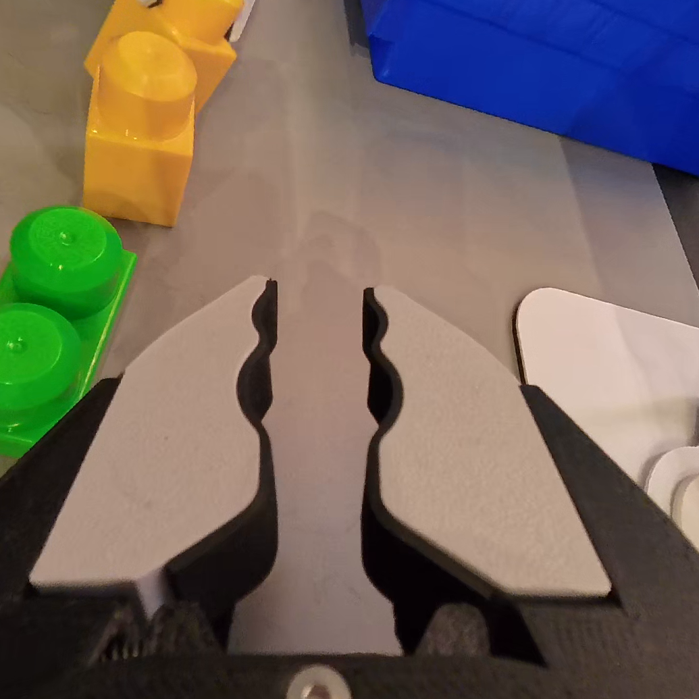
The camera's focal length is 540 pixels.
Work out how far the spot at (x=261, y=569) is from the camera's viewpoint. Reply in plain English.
Approximately 8.0cm.
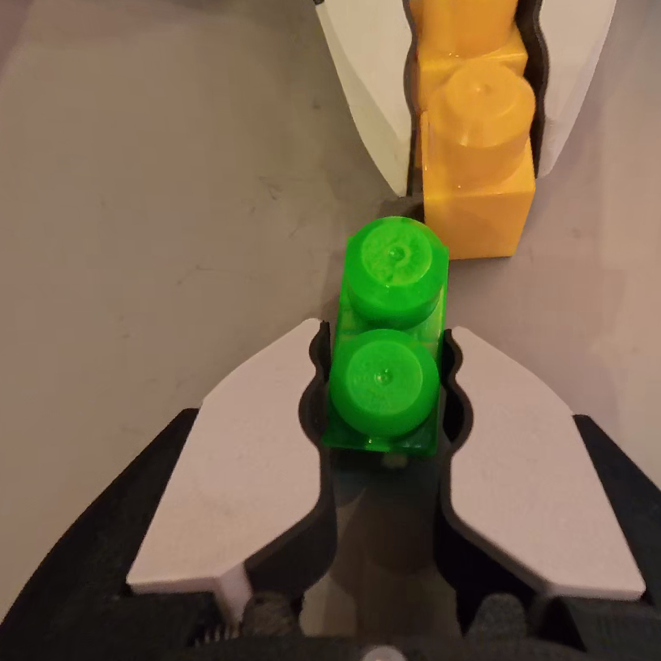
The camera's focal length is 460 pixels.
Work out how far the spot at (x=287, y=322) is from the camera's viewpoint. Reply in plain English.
Approximately 17.0cm.
